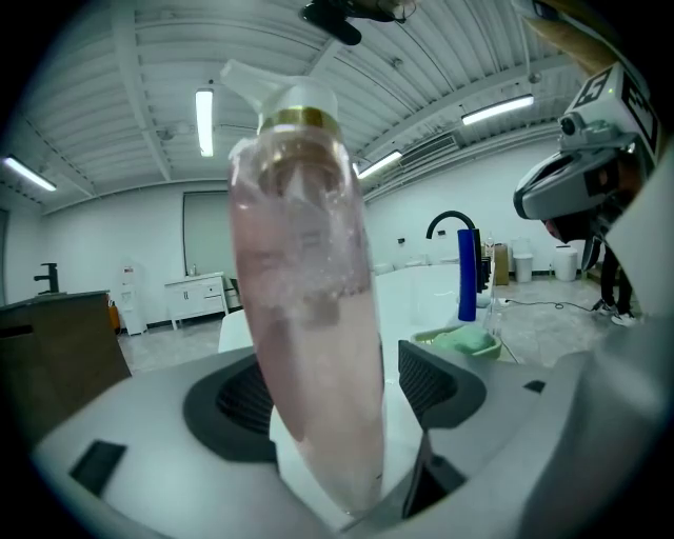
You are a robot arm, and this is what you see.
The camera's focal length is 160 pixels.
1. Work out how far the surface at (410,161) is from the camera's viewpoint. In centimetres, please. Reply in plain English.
The surface at (410,161) lies at roughly 283 cm from the camera.
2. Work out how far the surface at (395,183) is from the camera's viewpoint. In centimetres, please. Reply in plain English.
The surface at (395,183) lies at roughly 350 cm from the camera.
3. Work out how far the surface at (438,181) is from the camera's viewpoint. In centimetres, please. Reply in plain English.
The surface at (438,181) lies at roughly 301 cm from the camera.
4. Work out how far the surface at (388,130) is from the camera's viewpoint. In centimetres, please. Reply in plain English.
The surface at (388,130) lies at roughly 213 cm from the camera.
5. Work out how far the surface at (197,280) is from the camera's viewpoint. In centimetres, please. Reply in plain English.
The surface at (197,280) lies at roughly 199 cm from the camera.
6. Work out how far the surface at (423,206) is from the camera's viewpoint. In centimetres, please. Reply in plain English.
The surface at (423,206) lies at roughly 342 cm from the camera.
